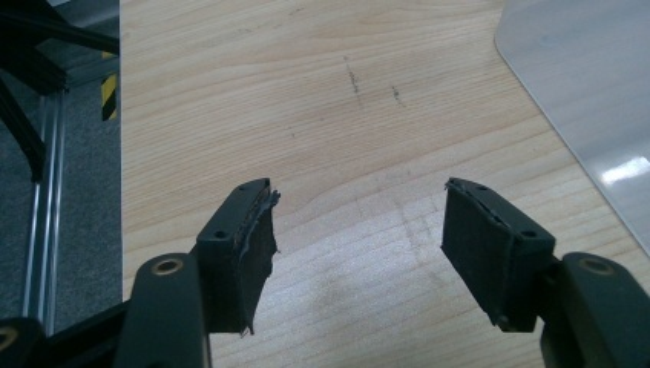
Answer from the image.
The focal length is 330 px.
Input: How far do you reckon the spot at pixel <97, 307> is from the spot at pixel <210, 25>? Measure in mm. Roughly is fine.
Output: 859 mm
Input: Seen from the camera, which is farther off, the spot at pixel <587, 78> or the spot at pixel <262, 195>?
Output: the spot at pixel <587, 78>
Input: whether the spot at pixel <410, 264> is farther from the viewer than the spot at pixel <97, 307>
Yes or no?
Output: no
Input: From where the camera stands, is the spot at pixel <210, 25> or the spot at pixel <36, 198> closer?
Output: the spot at pixel <210, 25>
Input: Distance of the spot at pixel <330, 250> from the lens? Measure in mm. Roughly is fine.
Output: 162 mm
